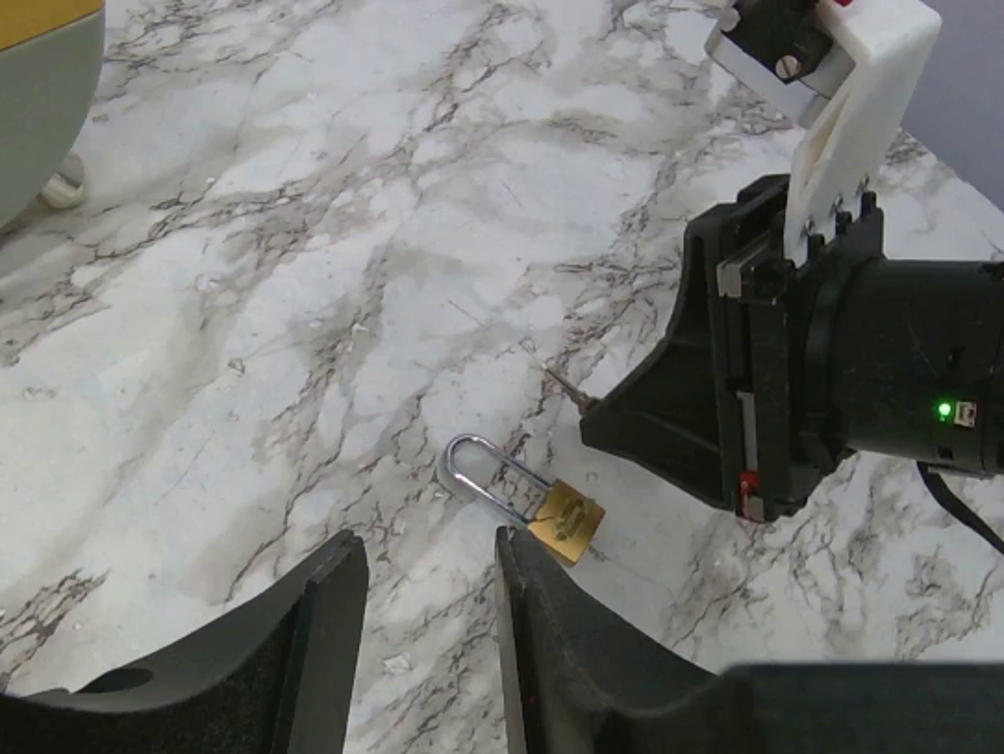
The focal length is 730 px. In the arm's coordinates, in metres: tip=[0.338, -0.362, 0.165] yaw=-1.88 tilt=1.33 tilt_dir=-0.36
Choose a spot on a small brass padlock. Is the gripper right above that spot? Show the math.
Small brass padlock: pixel (565, 519)
Where the gripper would land: (367, 666)
Error right in the picture ≈ 0.080 m
Error up in the picture ≈ 0.061 m
Picture right, in the arm's axes = (cos(yaw), sin(yaw)) = (cos(-1.88), sin(-1.88)) = (-0.304, -0.953)
Picture up, in the arm's axes = (-sin(yaw), cos(yaw)) = (0.953, -0.304)
Move = error right * picture right + error up * picture up = 0.080 * (-0.304, -0.953) + 0.061 * (0.953, -0.304) = (0.034, -0.095) m
New position = tip + move = (0.338, -0.362) + (0.034, -0.095) = (0.372, -0.457) m
Distance to move = sqrt(0.034^2 + (-0.095)^2) = 0.101 m
Lined up (within 0.02 m)? 0.101 >= 0.02, so no
